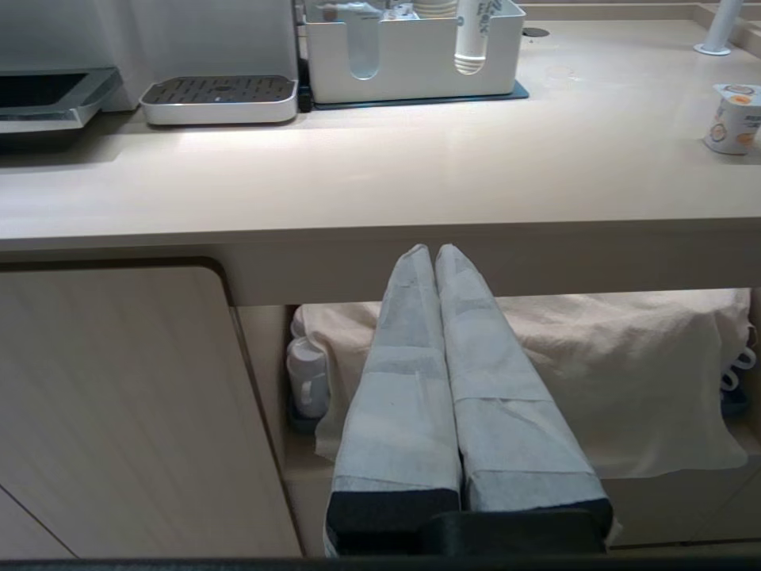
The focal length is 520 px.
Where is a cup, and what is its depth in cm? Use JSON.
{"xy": [739, 118], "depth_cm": 56.5}
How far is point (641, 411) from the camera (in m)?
0.838
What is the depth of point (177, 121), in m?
0.633
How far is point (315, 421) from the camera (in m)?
0.848
